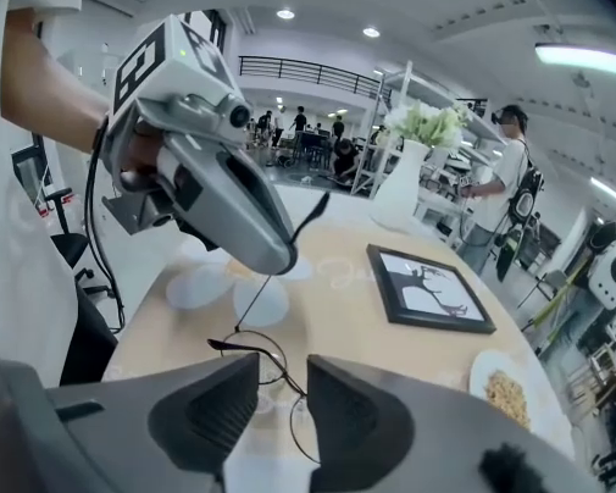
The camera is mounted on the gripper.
Between the table at (364, 305) and the spot at (216, 304), the one that comes first in depth is the spot at (216, 304).
The estimated depth of the spot at (414, 137) from the camera is 36 cm.
From the look of it, the spot at (137, 338) is 11 cm from the camera.
The table at (364, 305) and the spot at (137, 338) sit about 24 cm from each other.
Of the spot at (322, 333) and the spot at (254, 175), the one farther from the camera is the spot at (322, 333).
The camera's distance to the spot at (255, 347) comes out to 14 cm.
Relative to the camera, the spot at (419, 361) sits at a depth of 16 cm.
